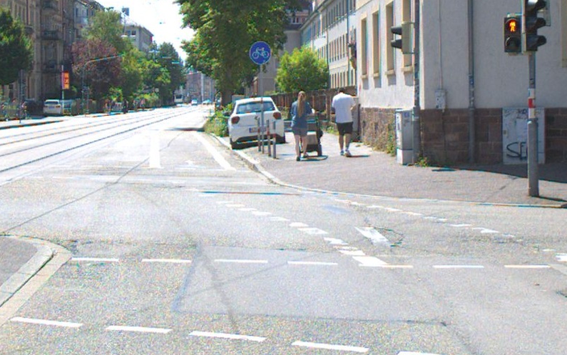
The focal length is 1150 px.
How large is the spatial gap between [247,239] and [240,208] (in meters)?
3.34

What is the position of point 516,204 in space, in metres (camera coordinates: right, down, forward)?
(3.57, 0.39, 17.91)

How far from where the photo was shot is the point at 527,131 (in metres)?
22.5

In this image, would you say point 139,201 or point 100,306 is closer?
point 100,306

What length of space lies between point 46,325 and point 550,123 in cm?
1643

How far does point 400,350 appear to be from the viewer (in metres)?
7.44

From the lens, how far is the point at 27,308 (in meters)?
8.53

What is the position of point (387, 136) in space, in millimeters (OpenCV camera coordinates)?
(2534, -972, 28135)

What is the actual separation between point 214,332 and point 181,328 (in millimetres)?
300

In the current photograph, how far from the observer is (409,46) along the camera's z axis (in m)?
26.0

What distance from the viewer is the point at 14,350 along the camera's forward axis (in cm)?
708

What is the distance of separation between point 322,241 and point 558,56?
11.6m

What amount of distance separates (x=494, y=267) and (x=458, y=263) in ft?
1.12

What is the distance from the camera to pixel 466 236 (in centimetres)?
1313

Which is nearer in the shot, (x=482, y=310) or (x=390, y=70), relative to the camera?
(x=482, y=310)

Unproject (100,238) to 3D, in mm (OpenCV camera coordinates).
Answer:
(-1971, 621, 12413)

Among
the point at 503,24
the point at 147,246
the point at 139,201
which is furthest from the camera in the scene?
the point at 503,24

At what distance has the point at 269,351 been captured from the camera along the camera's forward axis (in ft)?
24.1

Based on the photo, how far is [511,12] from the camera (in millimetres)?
22822

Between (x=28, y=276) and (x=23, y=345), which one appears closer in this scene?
(x=23, y=345)

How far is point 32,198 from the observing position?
57.9ft

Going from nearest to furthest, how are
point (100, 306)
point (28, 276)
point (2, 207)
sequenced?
point (100, 306)
point (28, 276)
point (2, 207)

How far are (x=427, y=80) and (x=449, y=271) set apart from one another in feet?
42.4
